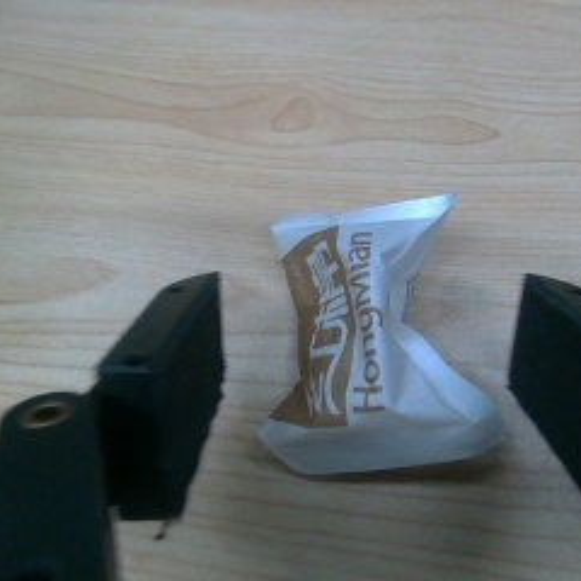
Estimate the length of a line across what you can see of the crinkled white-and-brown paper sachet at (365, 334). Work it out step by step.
True span ≈ 5.2 cm
Opposite edges: (348, 213), (385, 467)
Span in pixels = √((385 - 348)² + (467 - 213)²) = 257 px
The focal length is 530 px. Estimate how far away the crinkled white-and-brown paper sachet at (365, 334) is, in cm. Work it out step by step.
Distance from the camera = focal length · true span / span in pixels = 530 · 5.2 / 257 = 10.7 cm
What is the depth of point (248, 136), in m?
0.151
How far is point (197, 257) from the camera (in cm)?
13.3
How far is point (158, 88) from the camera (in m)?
0.162
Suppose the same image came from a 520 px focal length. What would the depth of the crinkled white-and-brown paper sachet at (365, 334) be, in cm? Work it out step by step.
Distance from the camera = focal length · true span / span in pixels = 520 · 5.2 / 257 = 10.5 cm
